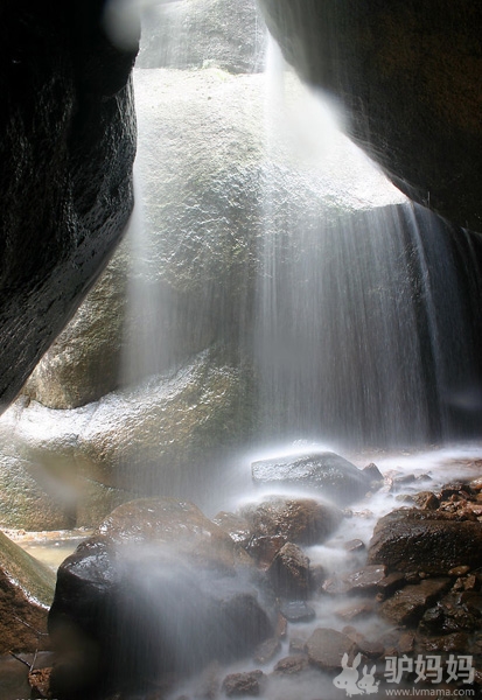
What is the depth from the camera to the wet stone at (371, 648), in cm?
298.6
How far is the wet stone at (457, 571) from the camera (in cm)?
352.9
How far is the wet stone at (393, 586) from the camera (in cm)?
361.3
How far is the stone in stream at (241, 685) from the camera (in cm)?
291.2
